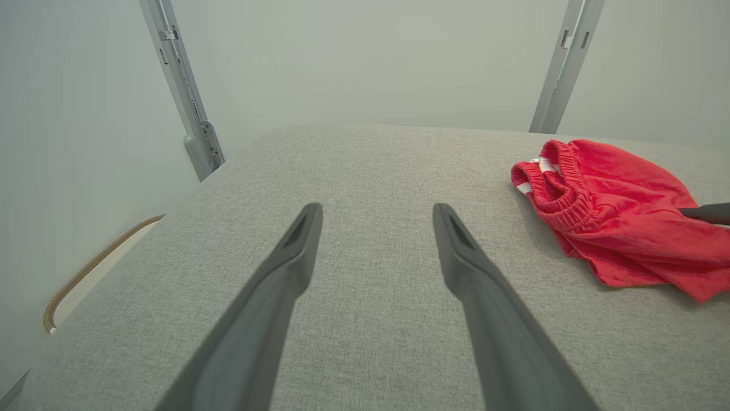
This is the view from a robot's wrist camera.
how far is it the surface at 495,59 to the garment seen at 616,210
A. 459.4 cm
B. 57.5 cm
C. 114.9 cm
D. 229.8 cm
B
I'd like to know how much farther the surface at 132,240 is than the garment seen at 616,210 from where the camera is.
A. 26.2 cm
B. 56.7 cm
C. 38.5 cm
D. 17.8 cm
C
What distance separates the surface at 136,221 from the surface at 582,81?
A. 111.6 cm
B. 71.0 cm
A
